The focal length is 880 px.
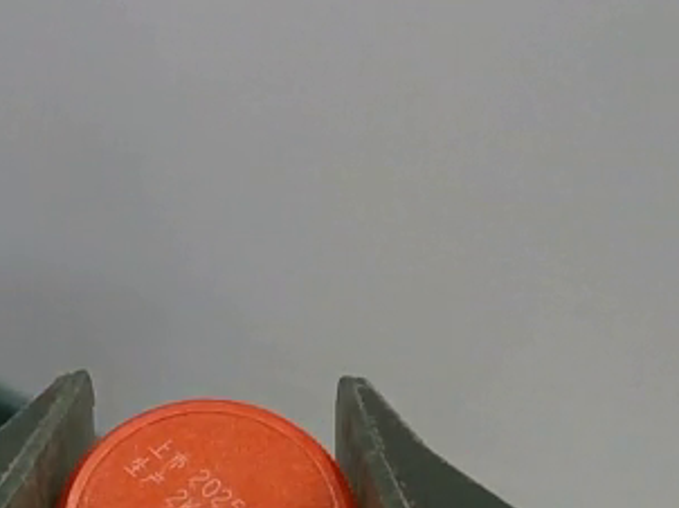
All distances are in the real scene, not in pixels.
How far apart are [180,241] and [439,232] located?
164 millimetres

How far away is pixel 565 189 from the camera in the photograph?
0.516m

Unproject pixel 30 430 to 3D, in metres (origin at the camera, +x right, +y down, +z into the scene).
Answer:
(-0.040, 0.023, 0.111)

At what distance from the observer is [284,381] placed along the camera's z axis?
0.605 meters

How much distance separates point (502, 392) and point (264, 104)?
242 mm

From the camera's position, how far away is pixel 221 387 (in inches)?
24.18

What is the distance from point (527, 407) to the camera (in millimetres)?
587

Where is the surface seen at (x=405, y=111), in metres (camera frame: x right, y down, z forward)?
(0.036, -0.080, 0.507)

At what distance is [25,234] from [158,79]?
151mm

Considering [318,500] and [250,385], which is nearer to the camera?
[318,500]

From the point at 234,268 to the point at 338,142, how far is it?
0.365 ft

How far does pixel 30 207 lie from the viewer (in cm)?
56.9

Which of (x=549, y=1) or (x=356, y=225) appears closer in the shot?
(x=549, y=1)

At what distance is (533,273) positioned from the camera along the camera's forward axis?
21.36 inches

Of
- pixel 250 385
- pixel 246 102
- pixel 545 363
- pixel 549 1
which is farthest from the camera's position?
pixel 250 385

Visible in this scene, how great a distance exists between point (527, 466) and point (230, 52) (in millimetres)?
339

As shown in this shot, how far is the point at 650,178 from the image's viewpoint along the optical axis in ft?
1.662

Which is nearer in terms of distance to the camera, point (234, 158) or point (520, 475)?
point (234, 158)

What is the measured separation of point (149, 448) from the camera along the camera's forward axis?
11.2cm

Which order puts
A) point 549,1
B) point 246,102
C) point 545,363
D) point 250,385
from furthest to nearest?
point 250,385
point 545,363
point 246,102
point 549,1

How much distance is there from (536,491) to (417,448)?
54.3 centimetres

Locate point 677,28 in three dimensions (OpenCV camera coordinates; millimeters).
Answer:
(171, -115, 469)

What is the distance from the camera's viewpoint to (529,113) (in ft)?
1.638
